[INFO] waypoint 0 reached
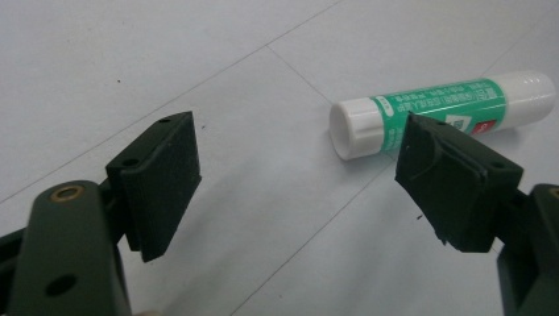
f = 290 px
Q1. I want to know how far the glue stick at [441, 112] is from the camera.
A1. 11.6 centimeters

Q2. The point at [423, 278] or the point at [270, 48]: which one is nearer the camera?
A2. The point at [423, 278]

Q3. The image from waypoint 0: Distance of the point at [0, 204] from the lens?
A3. 11.4 centimeters

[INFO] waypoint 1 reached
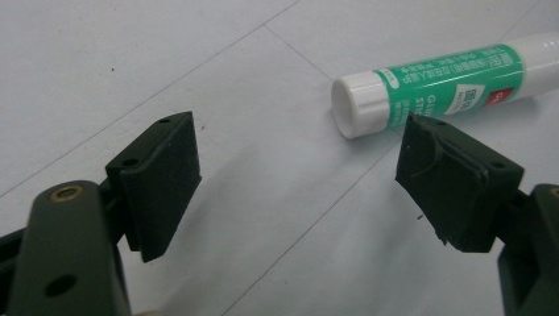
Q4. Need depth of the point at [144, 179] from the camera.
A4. 6.9 centimeters

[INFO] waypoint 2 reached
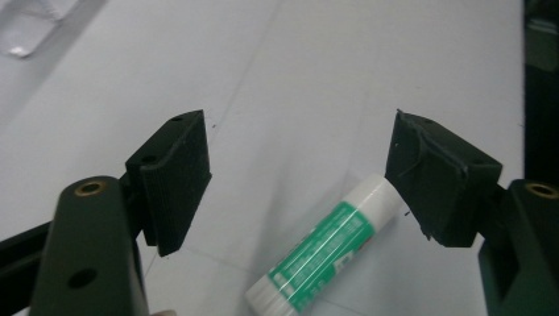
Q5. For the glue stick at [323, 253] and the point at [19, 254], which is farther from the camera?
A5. The glue stick at [323, 253]

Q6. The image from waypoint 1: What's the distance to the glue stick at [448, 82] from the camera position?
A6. 10.7 centimeters

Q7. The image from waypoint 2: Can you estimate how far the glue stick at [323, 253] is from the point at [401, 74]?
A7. 15.2 centimeters

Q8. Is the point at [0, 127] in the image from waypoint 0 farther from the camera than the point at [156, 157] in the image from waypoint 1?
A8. Yes

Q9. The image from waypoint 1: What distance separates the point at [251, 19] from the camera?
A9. 15.5 centimeters

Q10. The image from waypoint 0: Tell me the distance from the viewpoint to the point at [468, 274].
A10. 11.4 centimeters

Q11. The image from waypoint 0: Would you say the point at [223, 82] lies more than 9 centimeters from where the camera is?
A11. Yes

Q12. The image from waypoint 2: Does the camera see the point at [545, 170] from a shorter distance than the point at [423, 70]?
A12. Yes

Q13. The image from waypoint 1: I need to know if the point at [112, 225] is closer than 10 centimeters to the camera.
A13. Yes

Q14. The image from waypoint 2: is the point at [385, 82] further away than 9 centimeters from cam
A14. Yes

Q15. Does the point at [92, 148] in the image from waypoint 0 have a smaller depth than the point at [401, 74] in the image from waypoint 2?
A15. Yes

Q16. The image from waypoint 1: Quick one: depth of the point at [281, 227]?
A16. 11.0 centimeters

